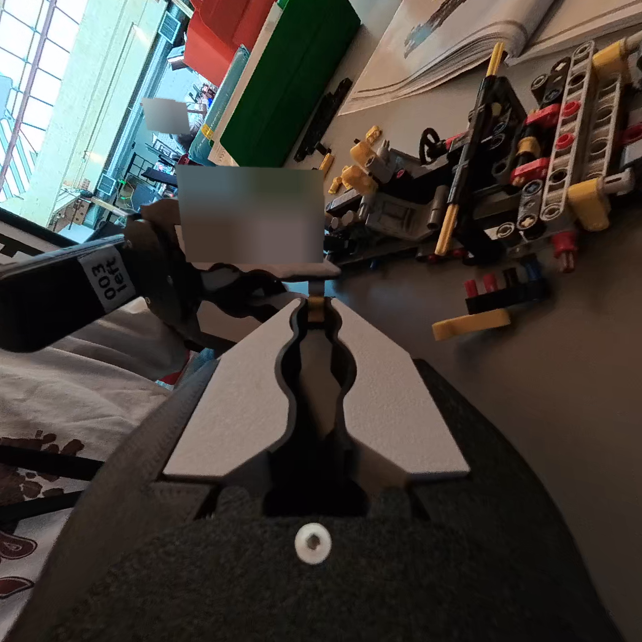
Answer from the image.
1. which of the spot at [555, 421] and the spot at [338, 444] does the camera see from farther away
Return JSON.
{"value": "spot at [338, 444]"}
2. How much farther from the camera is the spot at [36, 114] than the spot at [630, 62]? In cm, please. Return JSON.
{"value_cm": 440.5}
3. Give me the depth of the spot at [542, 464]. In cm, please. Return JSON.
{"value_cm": 10.9}
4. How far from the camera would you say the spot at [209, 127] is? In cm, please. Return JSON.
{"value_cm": 101.6}
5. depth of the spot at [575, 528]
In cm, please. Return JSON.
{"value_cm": 9.7}
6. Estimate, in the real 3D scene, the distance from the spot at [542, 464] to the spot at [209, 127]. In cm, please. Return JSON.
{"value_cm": 121.1}
